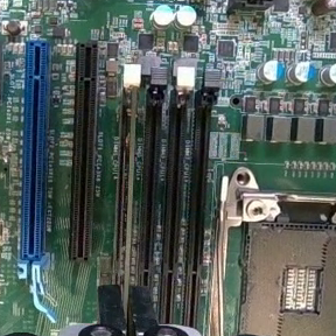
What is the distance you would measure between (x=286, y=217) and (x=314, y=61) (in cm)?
6.6

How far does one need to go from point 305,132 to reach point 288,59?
0.031 metres

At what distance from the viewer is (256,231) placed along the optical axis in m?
0.203

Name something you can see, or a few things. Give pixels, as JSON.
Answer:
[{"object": "ram", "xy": [129, 189]}]

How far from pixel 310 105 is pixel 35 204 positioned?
0.121 meters

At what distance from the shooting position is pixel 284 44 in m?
0.200

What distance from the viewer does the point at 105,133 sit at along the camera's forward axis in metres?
0.192

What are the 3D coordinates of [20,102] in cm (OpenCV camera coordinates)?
(-6.2, -2.7, 18.6)

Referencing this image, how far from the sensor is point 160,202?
0.646 feet

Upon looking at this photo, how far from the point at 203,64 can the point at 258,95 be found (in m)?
0.026

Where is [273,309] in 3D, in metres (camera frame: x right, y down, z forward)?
(0.045, 0.061, 0.208)

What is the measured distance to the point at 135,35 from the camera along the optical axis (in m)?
0.191

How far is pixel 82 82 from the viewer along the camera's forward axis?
0.603 ft

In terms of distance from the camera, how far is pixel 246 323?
0.207 m

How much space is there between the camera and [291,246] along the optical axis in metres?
0.206
